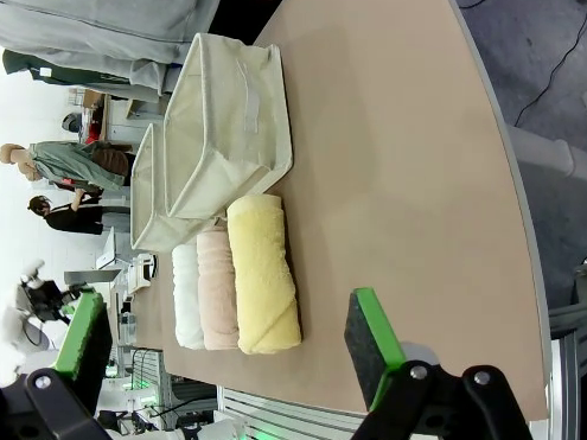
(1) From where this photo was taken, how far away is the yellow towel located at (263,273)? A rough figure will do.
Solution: Somewhere near 55 cm.
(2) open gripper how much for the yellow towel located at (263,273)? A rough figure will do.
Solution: It's about 8 cm across.
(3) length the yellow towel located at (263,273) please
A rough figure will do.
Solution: around 21 cm
